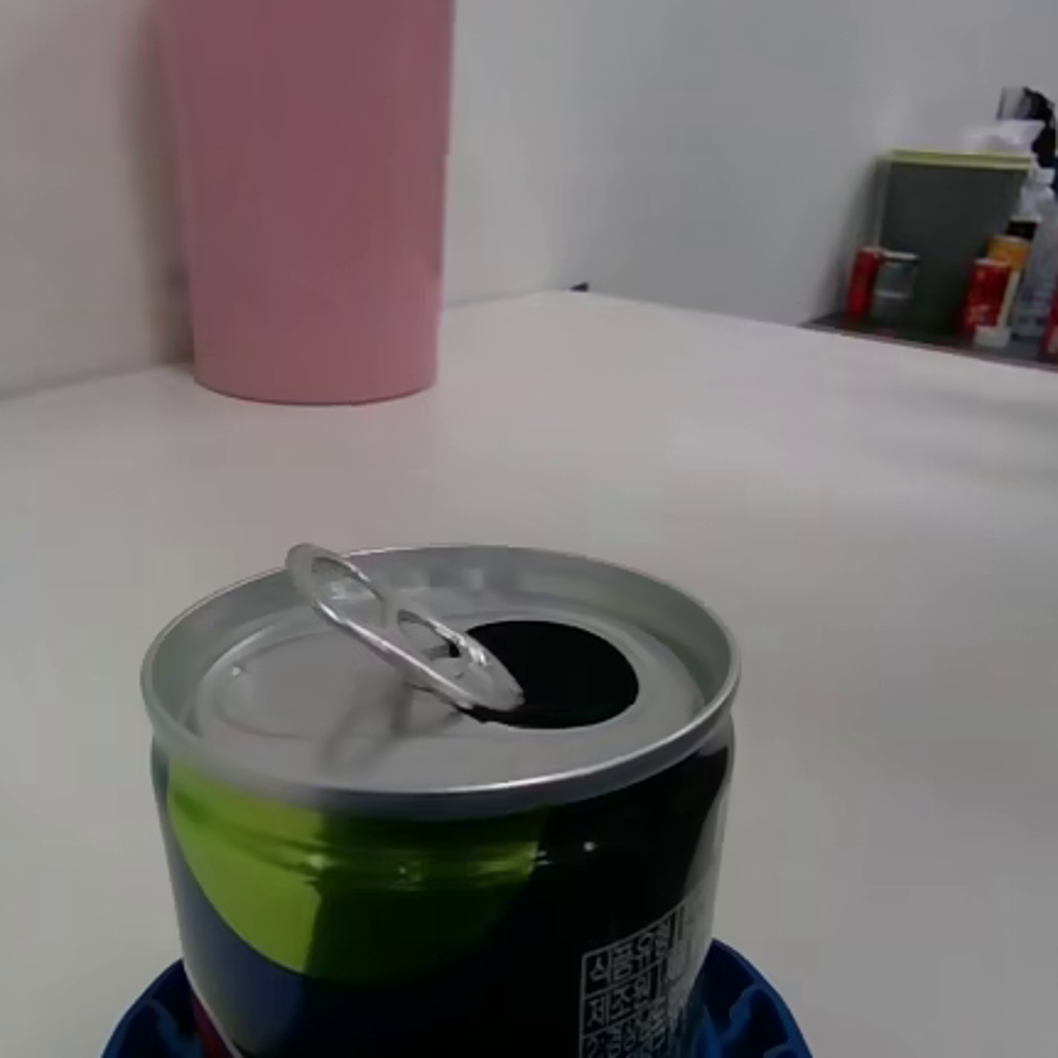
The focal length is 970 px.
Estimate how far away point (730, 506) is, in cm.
44.2
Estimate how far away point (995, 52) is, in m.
1.56
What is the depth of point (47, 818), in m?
0.24
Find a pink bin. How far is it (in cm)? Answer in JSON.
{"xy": [303, 163], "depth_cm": 49.4}
